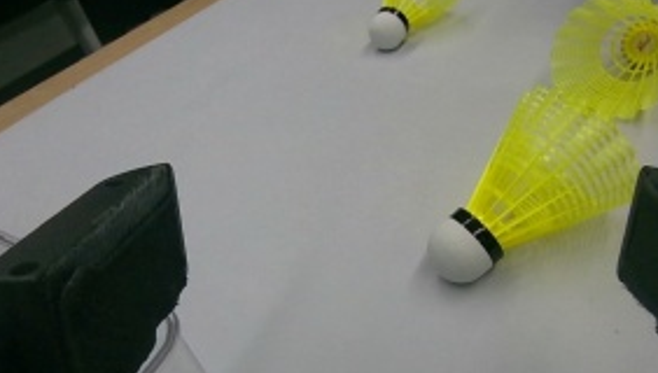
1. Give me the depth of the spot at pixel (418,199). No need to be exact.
250 mm.
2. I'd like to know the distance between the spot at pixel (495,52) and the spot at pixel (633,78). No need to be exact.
107 mm.
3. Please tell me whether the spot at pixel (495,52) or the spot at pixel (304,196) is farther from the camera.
The spot at pixel (495,52).
